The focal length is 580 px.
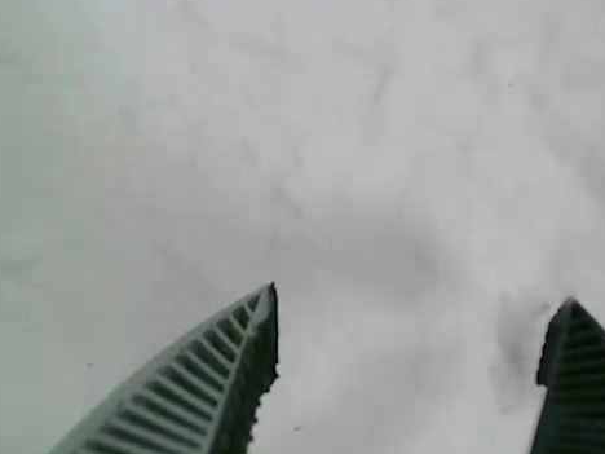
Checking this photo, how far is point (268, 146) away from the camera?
0.512ft

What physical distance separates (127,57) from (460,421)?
0.132 m

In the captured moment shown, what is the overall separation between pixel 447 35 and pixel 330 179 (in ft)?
0.158

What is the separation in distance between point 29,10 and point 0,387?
105mm

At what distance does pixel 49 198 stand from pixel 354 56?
0.302 ft

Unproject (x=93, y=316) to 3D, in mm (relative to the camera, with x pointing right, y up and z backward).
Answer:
(-57, -24, -163)

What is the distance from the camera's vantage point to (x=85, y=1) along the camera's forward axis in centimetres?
15.8

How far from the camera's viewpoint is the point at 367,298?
15.6 cm

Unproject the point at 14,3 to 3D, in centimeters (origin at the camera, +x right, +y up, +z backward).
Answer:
(-7.9, 6.2, -16.0)

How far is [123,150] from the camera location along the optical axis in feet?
0.524

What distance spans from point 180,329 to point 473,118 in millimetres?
97

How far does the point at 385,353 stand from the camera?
157mm

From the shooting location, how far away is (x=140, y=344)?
163mm

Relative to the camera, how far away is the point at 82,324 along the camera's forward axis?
0.538 feet

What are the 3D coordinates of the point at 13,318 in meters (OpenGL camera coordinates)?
(-0.080, -0.025, -0.166)

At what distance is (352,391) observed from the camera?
0.158 metres

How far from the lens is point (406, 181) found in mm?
153
